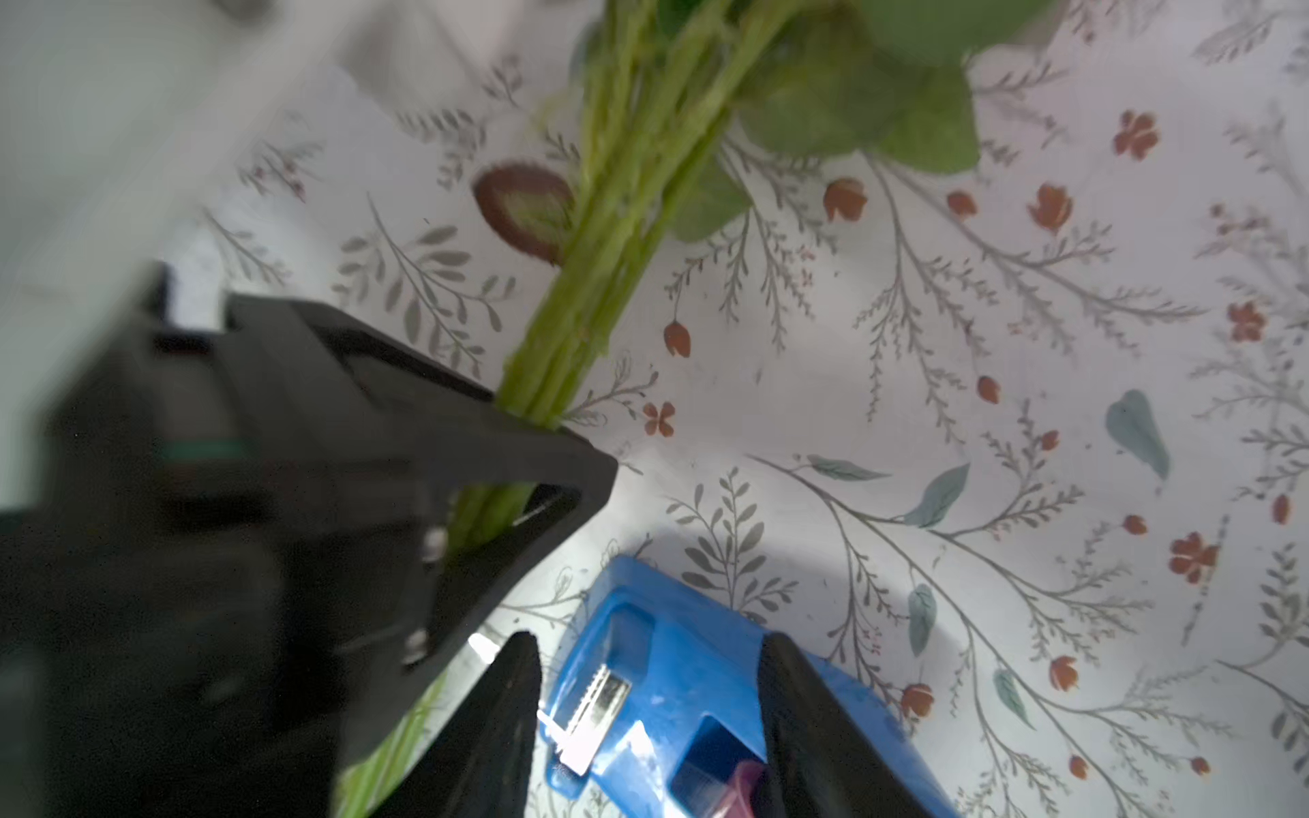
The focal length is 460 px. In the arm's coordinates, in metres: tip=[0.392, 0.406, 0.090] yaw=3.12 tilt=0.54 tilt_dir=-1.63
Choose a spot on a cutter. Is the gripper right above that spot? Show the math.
Cutter: pixel (594, 701)
Going straight down, the gripper lands at: (648, 592)
Gap right in the image ~ -0.014 m
Gap up in the image ~ -0.023 m
Image right, in the arm's axes = (cos(yaw), sin(yaw)) = (cos(3.12), sin(3.12)) = (-1.000, 0.022)
Image up, in the arm's axes = (-sin(yaw), cos(yaw)) = (-0.022, -1.000)
Move = gap right * image right + gap up * image up = -0.014 * (-1.000, 0.022) + (-0.023) * (-0.022, -1.000) = (0.015, 0.023) m
Goal = tip + move = (0.392, 0.406) + (0.015, 0.023) = (0.407, 0.429) m
Length of the move = sqrt(0.015**2 + 0.023**2) = 0.027 m
Lined up (within 0.02 m)? 0.027 >= 0.02, so no
